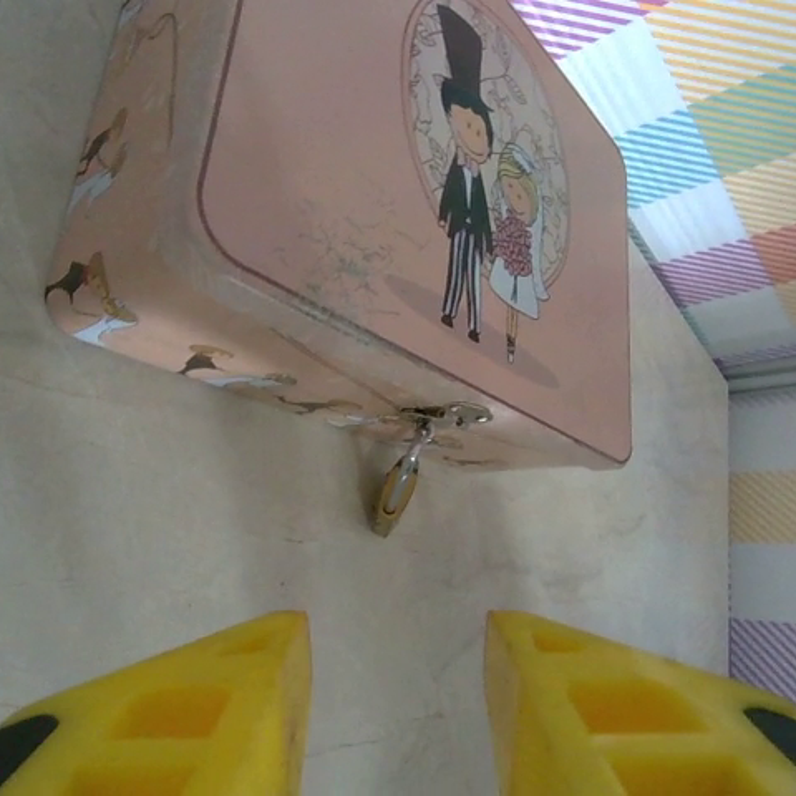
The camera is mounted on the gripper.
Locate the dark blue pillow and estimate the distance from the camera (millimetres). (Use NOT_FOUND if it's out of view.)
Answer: NOT_FOUND
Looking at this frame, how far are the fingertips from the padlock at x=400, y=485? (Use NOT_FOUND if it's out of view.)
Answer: around 181 millimeters
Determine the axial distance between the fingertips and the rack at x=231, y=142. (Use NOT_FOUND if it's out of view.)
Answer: NOT_FOUND
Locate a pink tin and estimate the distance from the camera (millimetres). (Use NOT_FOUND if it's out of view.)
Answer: x=368, y=199, 188 millimeters
